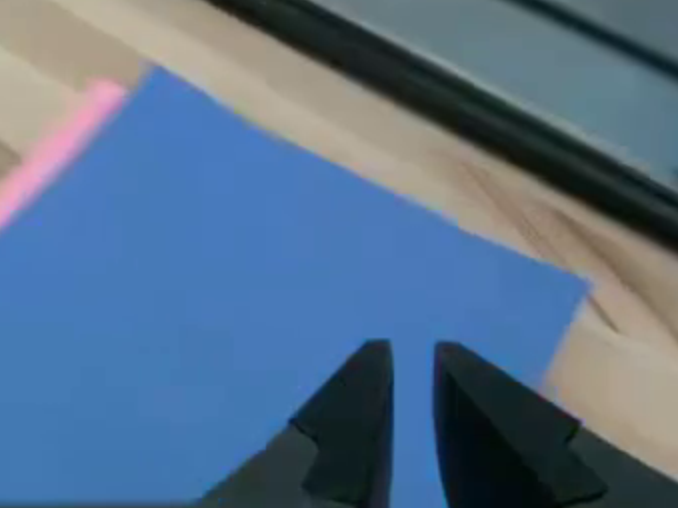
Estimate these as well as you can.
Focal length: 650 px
How far in the gripper's pointing direction does the blue sheet at pixel (183, 307) lie beyond the fingertips in centimetres?
16.0
In which direction and by how much should the end effector translate sideways to align with the blue sheet at pixel (183, 307) in centimetres? Positive means right.
-8.7
